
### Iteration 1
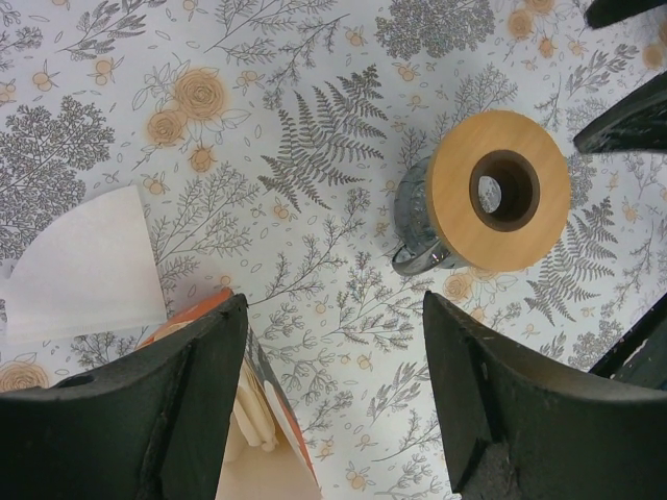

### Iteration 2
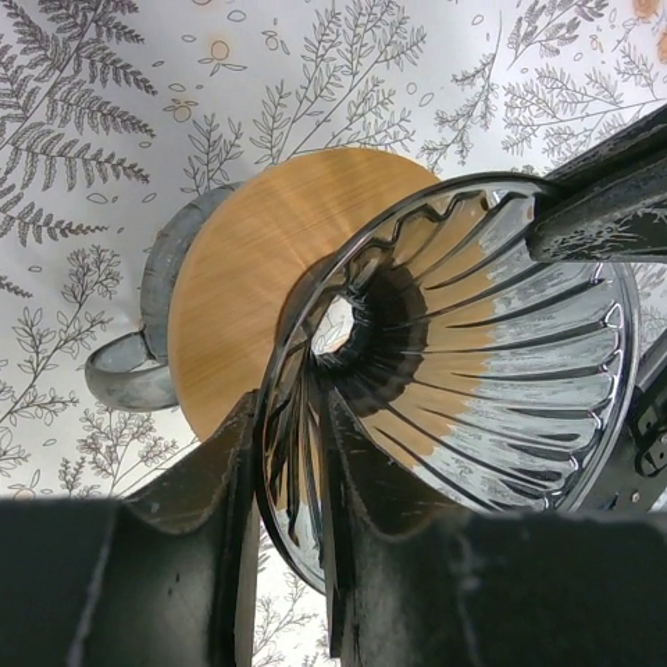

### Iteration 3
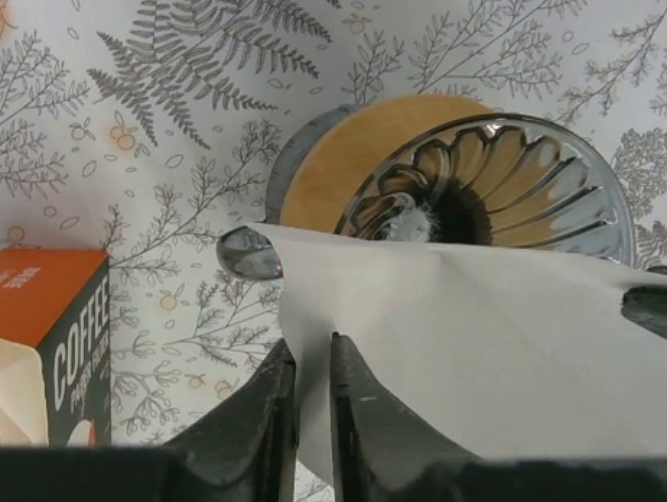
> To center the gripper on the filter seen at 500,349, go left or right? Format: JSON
{"result": "right"}
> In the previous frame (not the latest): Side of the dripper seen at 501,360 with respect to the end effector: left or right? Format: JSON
{"result": "right"}
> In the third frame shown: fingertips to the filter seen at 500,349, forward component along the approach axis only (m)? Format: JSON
{"result_m": 0.008}
